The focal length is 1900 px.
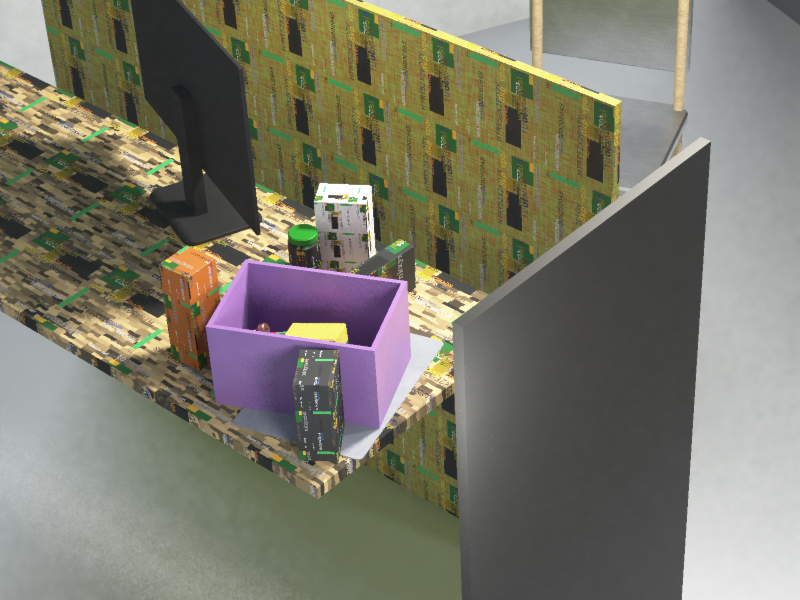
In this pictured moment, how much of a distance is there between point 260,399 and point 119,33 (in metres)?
1.376

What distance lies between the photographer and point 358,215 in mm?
3532

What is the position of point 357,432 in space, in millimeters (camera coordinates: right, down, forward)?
(-73, 227, 3250)

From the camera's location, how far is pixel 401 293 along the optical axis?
129.04 inches

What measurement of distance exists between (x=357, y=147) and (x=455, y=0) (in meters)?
2.248

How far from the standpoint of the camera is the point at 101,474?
4550 millimetres

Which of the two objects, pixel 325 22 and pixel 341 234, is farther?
pixel 325 22

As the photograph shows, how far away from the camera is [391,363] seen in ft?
10.744

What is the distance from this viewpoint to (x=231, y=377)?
328.1 centimetres

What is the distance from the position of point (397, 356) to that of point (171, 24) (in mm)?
817

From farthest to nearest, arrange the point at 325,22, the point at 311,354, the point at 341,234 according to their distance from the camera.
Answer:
the point at 325,22 > the point at 341,234 > the point at 311,354

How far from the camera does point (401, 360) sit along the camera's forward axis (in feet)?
10.961

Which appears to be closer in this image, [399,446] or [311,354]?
[311,354]

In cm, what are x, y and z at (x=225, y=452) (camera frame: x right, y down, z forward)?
(-42.3, 36.9, 459.4)

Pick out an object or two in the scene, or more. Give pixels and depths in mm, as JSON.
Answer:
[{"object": "jar", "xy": [304, 247], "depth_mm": 3533}]

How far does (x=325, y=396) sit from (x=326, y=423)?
0.058 m

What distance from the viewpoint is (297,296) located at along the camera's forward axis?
11.106ft

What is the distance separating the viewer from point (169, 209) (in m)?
3.807
